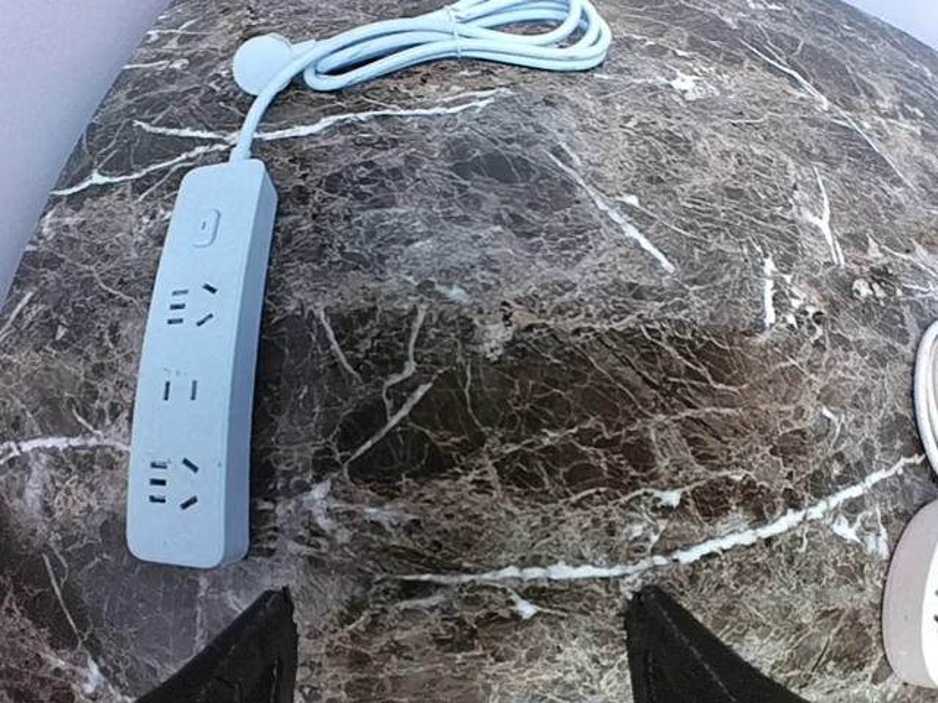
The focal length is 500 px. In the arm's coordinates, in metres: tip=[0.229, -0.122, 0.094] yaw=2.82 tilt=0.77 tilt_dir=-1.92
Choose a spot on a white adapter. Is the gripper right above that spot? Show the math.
White adapter: pixel (191, 443)
Spot straight below the gripper: (461, 580)
Offset right in the image ≈ -0.097 m
Offset up in the image ≈ 0.046 m
Image right, in the arm's axes = (cos(yaw), sin(yaw)) = (cos(2.82), sin(2.82)) = (-0.949, 0.316)
Image up, in the arm's axes = (-sin(yaw), cos(yaw)) = (-0.316, -0.949)
Move = offset right × image right + offset up × image up = -0.097 × (-0.949, 0.316) + 0.046 × (-0.316, -0.949) = (0.078, -0.074) m
Target = tip + move = (0.229, -0.122) + (0.078, -0.074) = (0.307, -0.196) m
Distance to move = √(0.078² + (-0.074)²) = 0.108 m
Lined up (within 0.02 m)? 0.108 ≥ 0.02, so no
